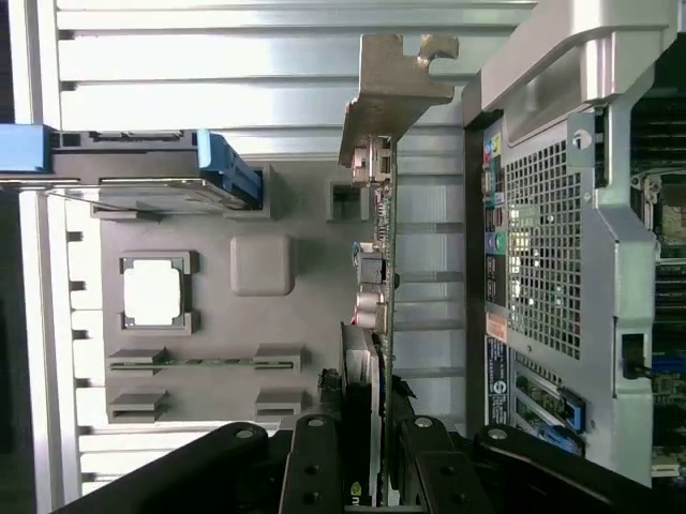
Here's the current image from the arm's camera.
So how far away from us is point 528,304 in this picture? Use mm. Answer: Close to 258 millimetres.
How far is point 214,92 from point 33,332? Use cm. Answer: About 24 centimetres apart.
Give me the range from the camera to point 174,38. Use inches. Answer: Depth: 13 inches.
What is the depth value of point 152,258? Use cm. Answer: Looks like 32 centimetres.
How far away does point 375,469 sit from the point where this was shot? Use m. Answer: Approximately 0.13 metres.
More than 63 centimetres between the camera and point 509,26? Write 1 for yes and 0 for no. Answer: 0
